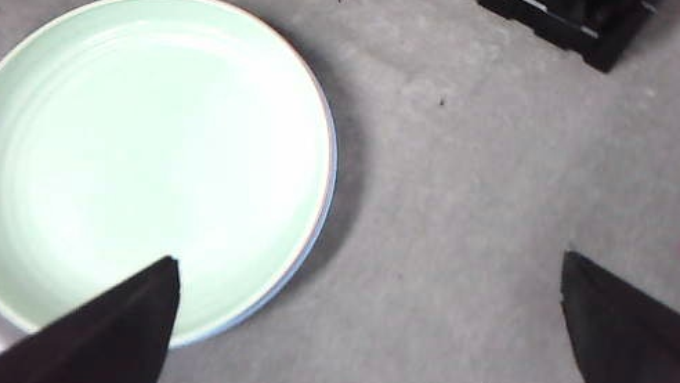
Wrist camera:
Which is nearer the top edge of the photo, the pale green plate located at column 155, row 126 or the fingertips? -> The pale green plate located at column 155, row 126
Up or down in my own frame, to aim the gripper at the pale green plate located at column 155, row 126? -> Down
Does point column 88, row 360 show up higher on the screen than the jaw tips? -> No
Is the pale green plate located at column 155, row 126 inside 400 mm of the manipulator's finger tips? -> Yes
